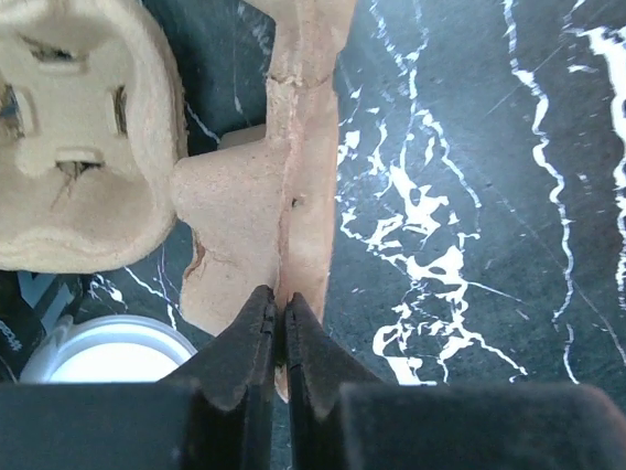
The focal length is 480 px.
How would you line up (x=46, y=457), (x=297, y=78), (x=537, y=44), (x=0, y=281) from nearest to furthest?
(x=46, y=457) < (x=297, y=78) < (x=0, y=281) < (x=537, y=44)

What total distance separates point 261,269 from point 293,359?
54 millimetres

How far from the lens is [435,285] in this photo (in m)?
0.251

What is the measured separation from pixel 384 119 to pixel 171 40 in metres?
0.098

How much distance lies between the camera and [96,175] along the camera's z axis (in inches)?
7.91

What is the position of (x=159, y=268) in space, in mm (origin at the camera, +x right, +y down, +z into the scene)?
(-80, 18, 244)

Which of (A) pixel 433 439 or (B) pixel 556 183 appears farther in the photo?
(B) pixel 556 183

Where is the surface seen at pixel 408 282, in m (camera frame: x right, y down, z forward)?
(0.049, 0.025, 0.250)

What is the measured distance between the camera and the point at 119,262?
18.1 cm

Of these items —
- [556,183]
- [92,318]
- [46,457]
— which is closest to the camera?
[46,457]

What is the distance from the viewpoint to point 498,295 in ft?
0.833

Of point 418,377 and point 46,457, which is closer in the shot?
point 46,457

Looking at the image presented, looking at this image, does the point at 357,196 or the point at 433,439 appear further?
the point at 357,196

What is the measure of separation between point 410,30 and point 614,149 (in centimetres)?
10.9

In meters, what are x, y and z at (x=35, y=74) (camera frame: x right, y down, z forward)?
(-0.112, -0.065, 0.187)

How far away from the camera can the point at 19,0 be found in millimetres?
140

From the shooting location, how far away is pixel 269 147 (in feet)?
0.427

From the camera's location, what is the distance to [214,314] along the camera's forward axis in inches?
6.48

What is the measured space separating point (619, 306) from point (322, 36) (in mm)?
226

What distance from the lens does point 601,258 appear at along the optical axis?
0.246m

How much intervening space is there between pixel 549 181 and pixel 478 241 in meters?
0.042

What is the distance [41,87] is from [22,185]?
4.3 centimetres

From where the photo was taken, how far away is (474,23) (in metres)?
0.199
